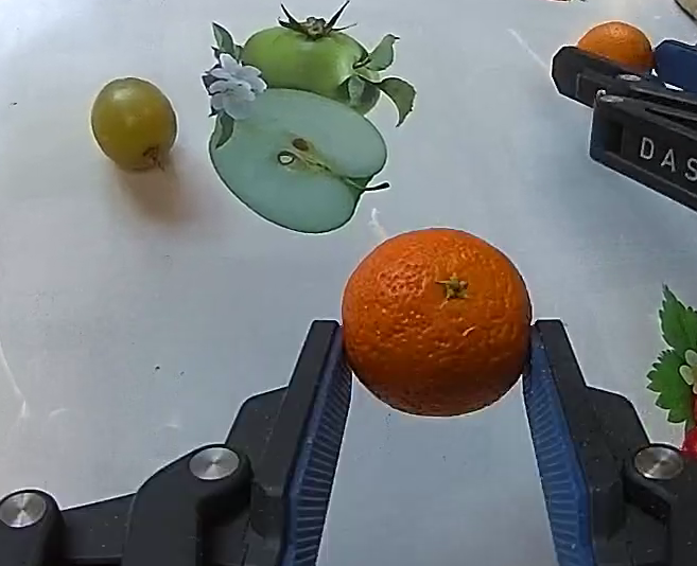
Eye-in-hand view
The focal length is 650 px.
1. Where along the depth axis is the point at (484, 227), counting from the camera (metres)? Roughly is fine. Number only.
0.22
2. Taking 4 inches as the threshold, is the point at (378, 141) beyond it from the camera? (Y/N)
Y.
